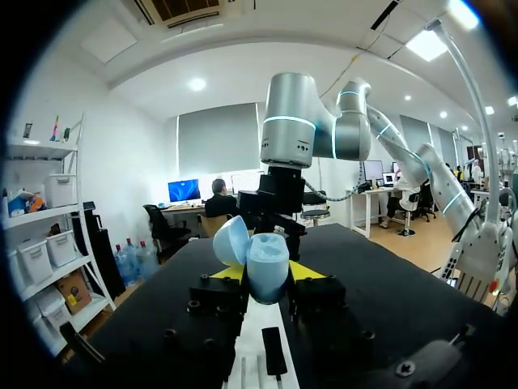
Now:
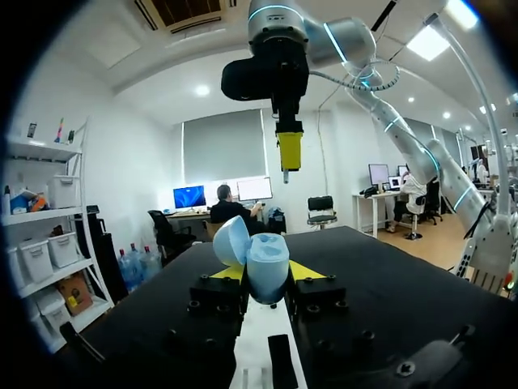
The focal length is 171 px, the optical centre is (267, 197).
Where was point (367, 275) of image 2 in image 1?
[353, 274]
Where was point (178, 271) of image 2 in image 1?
[177, 268]
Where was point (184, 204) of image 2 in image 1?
[179, 198]
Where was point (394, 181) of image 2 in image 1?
[388, 178]
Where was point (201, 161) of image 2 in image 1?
[195, 154]
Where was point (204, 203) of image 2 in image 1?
[198, 197]
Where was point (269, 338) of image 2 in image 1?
[263, 330]
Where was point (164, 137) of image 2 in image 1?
[159, 130]
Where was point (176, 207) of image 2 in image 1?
[171, 200]
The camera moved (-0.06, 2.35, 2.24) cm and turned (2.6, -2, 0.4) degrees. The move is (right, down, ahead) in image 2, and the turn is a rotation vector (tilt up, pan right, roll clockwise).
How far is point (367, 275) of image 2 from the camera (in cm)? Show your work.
Match in image 1: (353, 274)
Lens distortion: too large to triangulate
Depth ≈ 28.0 cm
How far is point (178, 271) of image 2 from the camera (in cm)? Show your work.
Match in image 1: (177, 268)
Lens distortion: too large to triangulate
Depth ≈ 39.9 cm
